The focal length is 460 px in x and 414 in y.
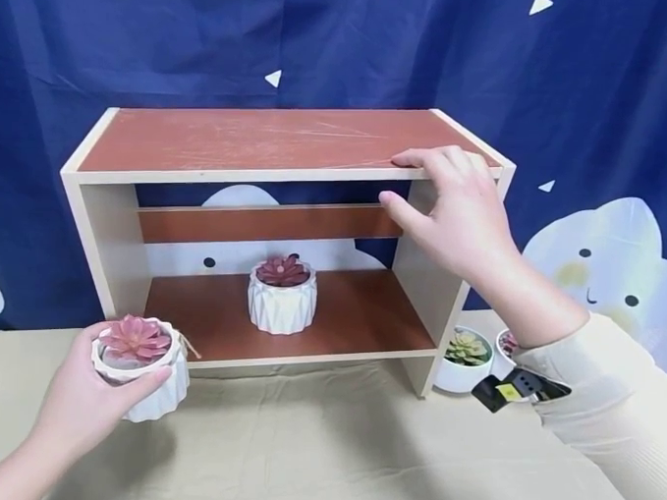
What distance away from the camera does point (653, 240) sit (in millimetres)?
683

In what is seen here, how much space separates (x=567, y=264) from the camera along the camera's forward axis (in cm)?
83.9

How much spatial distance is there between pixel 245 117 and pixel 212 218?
17.3cm

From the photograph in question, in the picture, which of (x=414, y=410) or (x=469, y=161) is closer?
(x=469, y=161)

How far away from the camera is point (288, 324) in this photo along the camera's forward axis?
0.59 meters

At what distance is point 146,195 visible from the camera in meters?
0.60

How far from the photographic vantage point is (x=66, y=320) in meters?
0.68

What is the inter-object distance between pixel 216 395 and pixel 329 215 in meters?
0.33

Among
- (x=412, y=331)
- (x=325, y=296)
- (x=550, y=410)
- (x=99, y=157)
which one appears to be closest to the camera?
(x=550, y=410)

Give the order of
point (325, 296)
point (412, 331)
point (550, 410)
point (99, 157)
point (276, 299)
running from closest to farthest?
point (550, 410) → point (99, 157) → point (276, 299) → point (412, 331) → point (325, 296)

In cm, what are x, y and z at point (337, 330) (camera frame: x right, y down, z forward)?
(0.5, 12.0, 61.6)

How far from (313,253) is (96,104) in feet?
1.24

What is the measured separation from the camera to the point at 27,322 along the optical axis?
693 mm

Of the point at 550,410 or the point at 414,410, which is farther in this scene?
the point at 414,410

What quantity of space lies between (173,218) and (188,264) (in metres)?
0.10

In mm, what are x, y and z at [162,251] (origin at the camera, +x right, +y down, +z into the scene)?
(-269, 2, 702)

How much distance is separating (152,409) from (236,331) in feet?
0.58

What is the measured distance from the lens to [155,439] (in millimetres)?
572

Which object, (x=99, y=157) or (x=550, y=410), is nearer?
(x=550, y=410)

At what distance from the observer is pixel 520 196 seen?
726 millimetres

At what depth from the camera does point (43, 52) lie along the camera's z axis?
0.47m

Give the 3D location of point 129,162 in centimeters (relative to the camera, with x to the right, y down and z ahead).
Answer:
(-18.1, -8.6, 39.4)

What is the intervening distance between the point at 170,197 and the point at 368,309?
1.073 feet
